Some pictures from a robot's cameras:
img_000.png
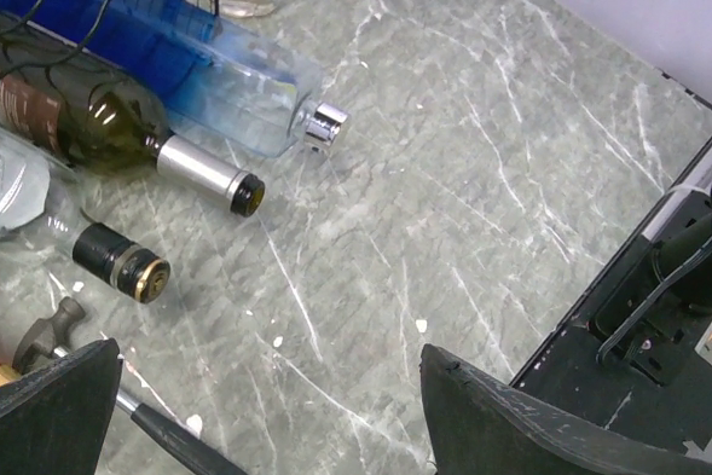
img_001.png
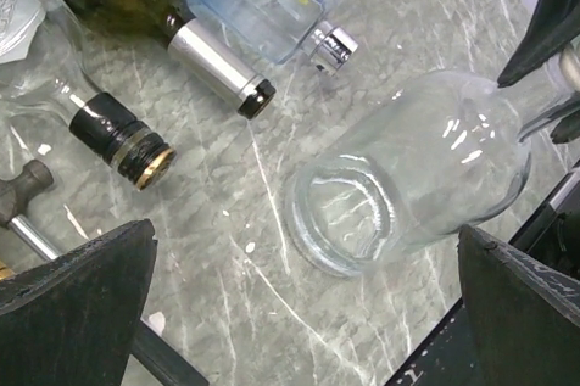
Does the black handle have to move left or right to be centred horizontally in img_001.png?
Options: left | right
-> right
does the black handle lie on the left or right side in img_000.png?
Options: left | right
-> left
